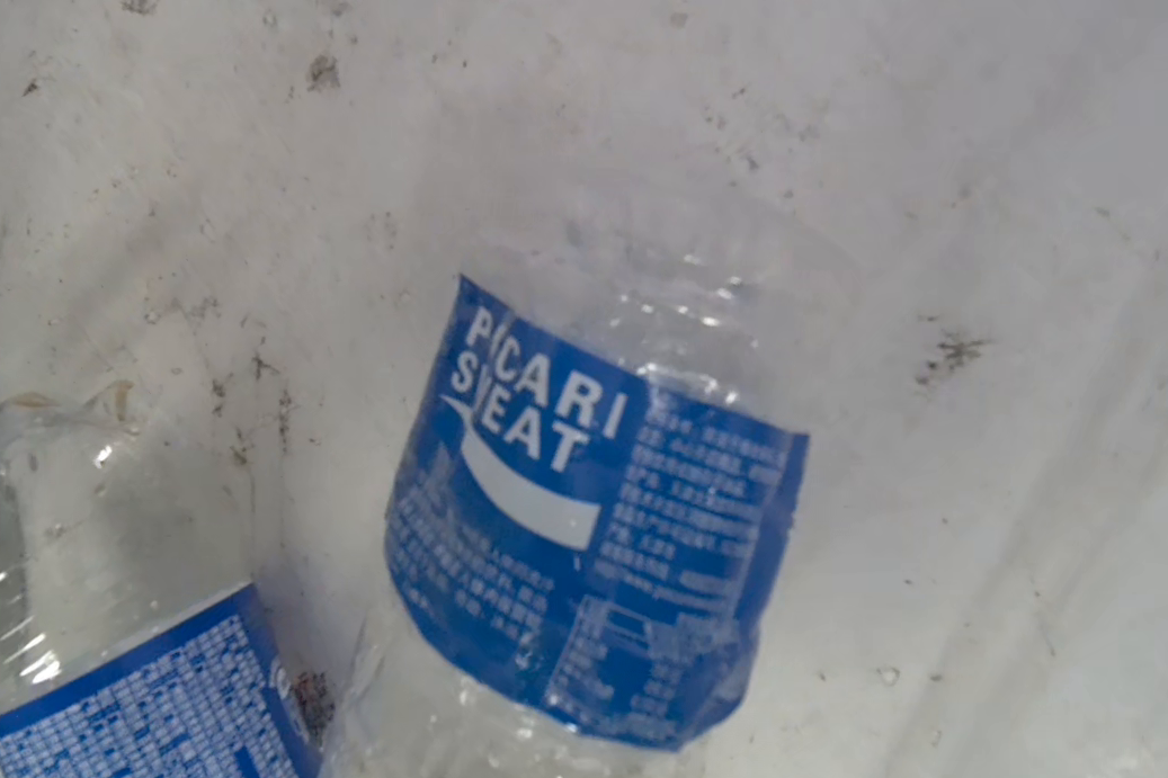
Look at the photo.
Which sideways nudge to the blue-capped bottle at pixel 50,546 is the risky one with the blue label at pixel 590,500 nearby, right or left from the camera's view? Right
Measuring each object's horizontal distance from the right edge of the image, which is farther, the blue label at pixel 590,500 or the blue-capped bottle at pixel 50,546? The blue-capped bottle
